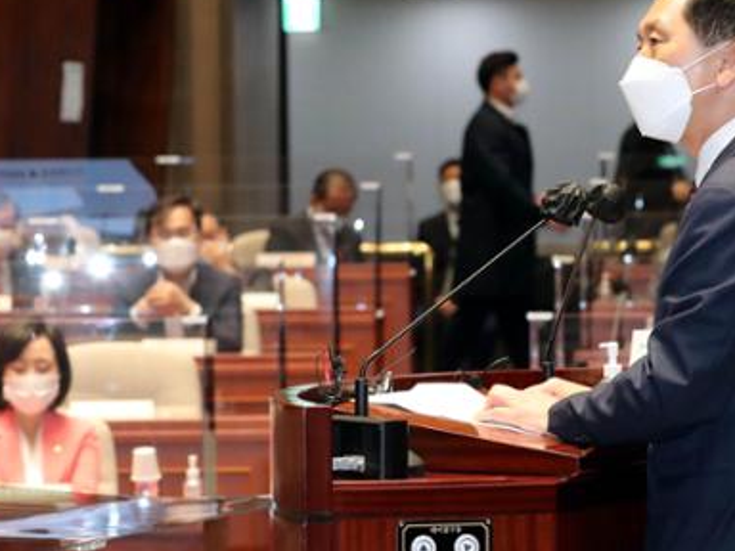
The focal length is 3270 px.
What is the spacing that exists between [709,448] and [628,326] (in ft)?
22.7

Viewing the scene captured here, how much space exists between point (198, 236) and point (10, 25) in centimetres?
600

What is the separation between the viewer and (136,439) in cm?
924

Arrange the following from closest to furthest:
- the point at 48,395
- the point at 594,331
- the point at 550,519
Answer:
the point at 550,519
the point at 48,395
the point at 594,331

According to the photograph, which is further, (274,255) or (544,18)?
(544,18)

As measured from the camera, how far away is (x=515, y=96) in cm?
1412

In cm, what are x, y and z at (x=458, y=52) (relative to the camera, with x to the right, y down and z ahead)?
(63, -154, 2254)

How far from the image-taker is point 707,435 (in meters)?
4.17

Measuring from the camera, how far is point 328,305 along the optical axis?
1266 cm

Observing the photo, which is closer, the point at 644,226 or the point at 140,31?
the point at 644,226

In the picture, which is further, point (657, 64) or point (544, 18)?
point (544, 18)

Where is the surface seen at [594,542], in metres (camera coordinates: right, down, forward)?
(0.30, 0.35, 4.34)

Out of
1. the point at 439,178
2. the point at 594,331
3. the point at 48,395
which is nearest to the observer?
the point at 48,395

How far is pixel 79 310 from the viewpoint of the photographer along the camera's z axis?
1174cm

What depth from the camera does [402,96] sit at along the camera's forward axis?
2274 centimetres

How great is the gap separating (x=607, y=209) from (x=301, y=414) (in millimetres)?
646

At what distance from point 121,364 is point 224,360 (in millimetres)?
1013

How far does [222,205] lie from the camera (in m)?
16.0

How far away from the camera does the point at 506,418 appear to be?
4.43 meters

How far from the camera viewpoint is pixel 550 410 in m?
4.33

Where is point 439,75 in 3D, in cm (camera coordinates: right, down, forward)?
(50, -139, 2269)

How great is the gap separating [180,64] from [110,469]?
1235 cm

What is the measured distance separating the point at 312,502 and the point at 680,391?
486 millimetres
